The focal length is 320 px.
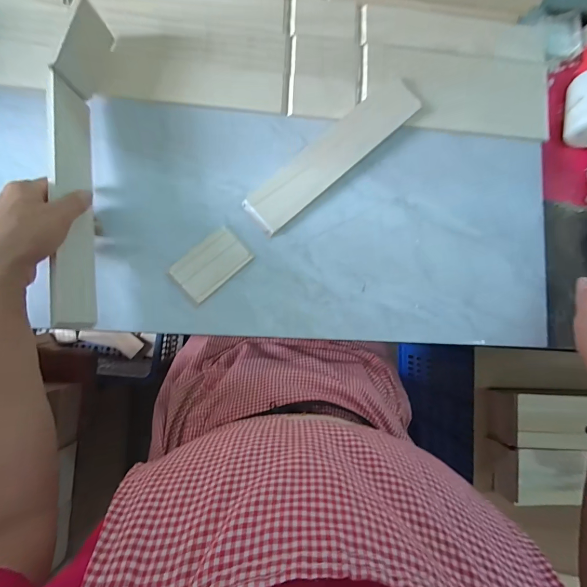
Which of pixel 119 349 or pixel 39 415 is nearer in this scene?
pixel 39 415

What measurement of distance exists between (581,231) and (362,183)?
1.089 ft

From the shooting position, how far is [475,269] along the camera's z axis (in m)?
0.44

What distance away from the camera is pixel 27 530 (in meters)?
0.24

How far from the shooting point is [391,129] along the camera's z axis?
1.388ft

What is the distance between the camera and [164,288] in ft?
1.28

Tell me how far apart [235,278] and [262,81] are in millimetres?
269

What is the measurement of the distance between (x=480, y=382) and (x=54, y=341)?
1.18 metres

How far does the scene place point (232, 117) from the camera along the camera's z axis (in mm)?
428

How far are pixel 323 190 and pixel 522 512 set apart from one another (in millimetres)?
699

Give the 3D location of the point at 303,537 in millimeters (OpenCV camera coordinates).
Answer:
(4, 106, 140)

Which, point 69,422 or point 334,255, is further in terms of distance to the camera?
point 69,422

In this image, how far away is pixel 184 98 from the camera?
1.390 feet

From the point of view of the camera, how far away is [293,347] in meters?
0.46

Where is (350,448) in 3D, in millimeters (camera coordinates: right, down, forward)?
(36, 98, 204)

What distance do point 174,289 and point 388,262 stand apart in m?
0.28

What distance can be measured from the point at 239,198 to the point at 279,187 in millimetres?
53

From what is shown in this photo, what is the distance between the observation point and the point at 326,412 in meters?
0.36

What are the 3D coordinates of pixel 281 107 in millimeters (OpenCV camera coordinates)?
(-16, -248, 429)

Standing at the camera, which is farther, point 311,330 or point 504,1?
point 504,1

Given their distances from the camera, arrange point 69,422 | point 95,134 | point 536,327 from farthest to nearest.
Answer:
1. point 69,422
2. point 536,327
3. point 95,134

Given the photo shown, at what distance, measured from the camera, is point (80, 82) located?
375 mm

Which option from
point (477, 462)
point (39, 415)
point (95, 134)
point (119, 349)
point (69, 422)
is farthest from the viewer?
point (119, 349)
